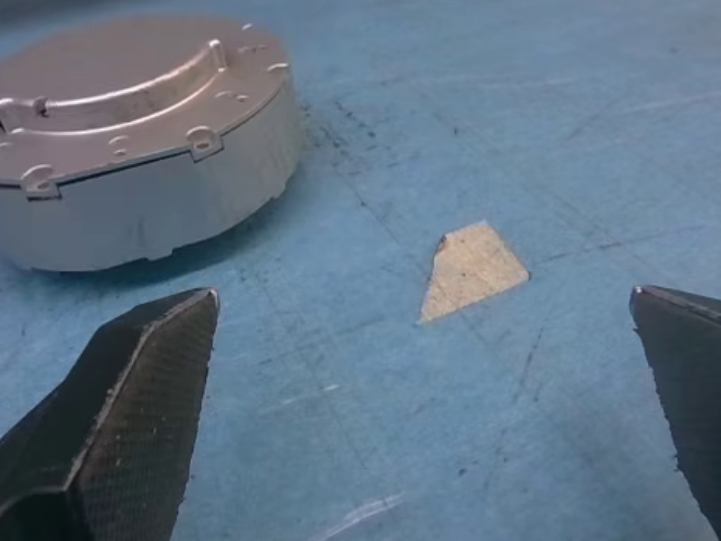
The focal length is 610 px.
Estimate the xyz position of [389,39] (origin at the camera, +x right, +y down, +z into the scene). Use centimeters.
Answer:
(1.2, -9.7, 25.3)

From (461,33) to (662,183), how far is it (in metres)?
0.121

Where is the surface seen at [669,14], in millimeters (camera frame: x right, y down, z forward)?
(130, -108, 251)

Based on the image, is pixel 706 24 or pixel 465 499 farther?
pixel 706 24

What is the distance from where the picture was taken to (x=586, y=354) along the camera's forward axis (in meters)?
0.126

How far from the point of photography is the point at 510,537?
10.0 cm

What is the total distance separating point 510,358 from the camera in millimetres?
127

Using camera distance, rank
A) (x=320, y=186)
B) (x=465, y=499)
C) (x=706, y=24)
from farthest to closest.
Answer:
(x=706, y=24) → (x=320, y=186) → (x=465, y=499)

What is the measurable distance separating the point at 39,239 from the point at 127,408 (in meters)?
0.090

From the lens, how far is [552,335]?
0.427ft

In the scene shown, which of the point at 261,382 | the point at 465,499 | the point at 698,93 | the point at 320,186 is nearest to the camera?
the point at 465,499

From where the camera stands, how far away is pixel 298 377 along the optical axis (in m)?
0.128

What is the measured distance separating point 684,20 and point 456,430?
217mm

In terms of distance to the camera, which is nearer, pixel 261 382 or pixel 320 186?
pixel 261 382

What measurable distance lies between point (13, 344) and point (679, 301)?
0.140 m

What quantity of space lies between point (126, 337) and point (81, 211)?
7.0 centimetres

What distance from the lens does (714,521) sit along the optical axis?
0.276 feet

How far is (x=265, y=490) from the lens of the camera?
4.33 inches

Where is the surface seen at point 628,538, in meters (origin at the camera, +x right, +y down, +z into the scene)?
(0.043, 0.043, 0.098)

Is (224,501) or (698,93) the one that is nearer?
(224,501)

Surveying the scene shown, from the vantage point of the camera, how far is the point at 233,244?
162 millimetres

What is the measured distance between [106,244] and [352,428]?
7.2 centimetres

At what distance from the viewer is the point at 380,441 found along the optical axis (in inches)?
4.54
